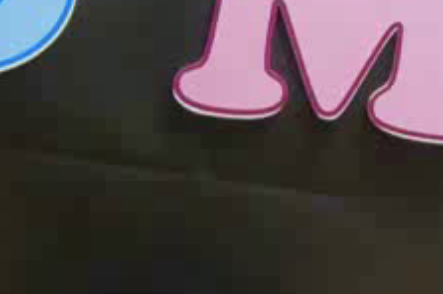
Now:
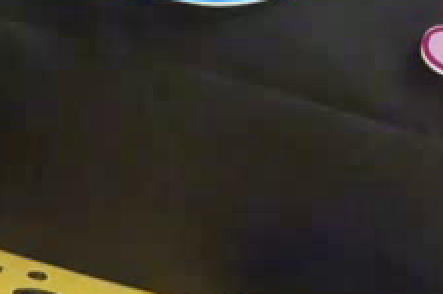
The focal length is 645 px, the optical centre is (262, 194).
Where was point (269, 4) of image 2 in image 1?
[20, 70]
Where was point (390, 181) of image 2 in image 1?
[167, 224]
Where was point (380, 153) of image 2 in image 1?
[151, 198]
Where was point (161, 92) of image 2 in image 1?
out of view
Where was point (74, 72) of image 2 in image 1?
out of view
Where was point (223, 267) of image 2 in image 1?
out of view
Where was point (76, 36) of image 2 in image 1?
out of view
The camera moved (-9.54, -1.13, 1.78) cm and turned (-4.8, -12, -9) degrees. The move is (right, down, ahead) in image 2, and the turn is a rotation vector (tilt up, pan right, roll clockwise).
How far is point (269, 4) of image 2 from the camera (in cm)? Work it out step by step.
Match in image 1: (20, 70)
Lens distortion: too large to triangulate
Depth by eye ≈ 64.8 cm
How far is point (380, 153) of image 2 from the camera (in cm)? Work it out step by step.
Match in image 1: (151, 198)
Lens distortion: too large to triangulate
Depth by eye ≈ 68.5 cm
